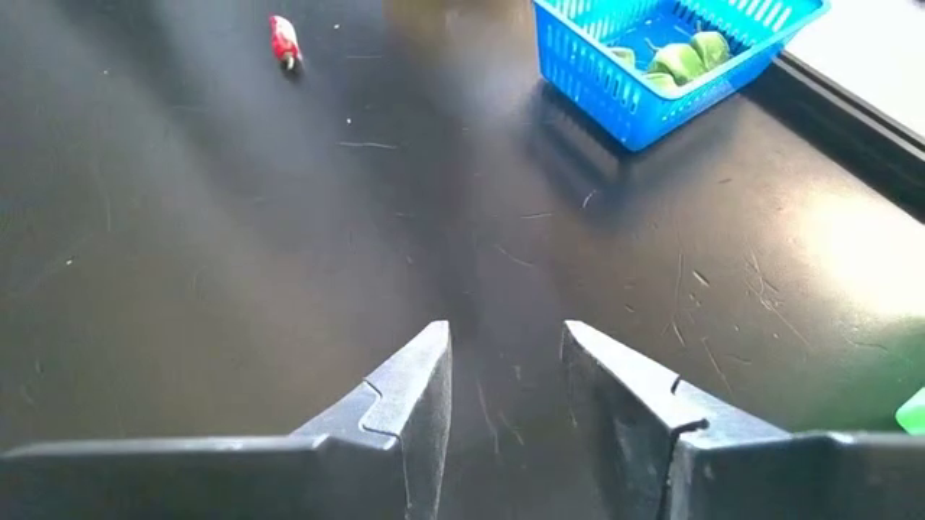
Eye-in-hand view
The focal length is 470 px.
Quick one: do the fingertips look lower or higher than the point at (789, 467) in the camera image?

higher

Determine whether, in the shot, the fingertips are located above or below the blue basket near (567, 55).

below

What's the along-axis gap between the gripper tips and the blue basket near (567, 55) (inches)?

8.2 in

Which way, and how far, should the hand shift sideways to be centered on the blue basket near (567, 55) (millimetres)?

46 mm right

